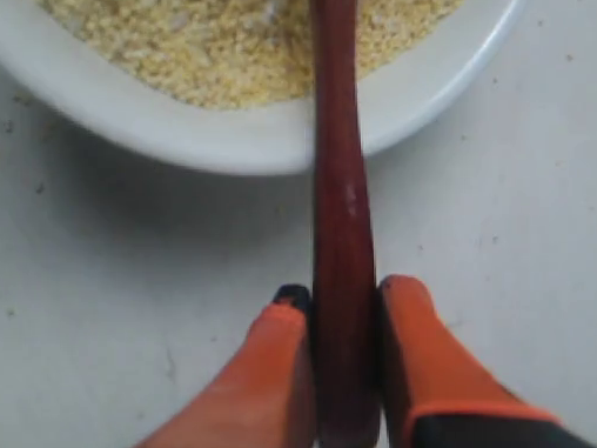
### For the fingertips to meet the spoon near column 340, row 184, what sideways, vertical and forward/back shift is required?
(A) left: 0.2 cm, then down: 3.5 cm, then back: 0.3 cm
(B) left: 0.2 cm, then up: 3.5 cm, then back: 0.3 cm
B

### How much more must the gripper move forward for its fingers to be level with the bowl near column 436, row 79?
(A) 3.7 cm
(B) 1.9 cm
B

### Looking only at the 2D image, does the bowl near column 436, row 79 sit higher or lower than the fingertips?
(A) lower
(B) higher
B

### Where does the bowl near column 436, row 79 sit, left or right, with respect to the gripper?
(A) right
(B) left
A

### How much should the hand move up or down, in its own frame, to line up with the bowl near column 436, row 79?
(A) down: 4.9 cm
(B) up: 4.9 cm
B

